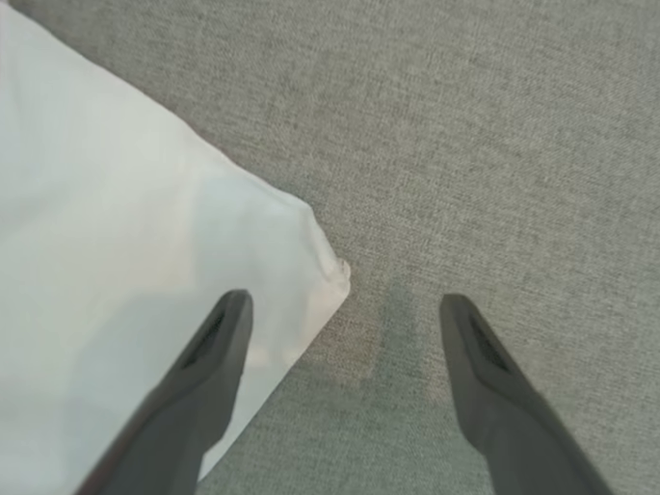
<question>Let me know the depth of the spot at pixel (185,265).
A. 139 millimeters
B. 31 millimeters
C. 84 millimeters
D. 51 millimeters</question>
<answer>A</answer>
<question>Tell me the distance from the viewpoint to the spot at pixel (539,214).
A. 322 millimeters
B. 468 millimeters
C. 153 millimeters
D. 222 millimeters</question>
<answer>C</answer>
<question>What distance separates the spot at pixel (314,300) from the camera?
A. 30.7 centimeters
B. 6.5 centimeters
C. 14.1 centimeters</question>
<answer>C</answer>
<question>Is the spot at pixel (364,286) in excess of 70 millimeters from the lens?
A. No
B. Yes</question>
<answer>B</answer>
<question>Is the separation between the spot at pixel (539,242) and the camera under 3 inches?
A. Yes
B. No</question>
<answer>B</answer>
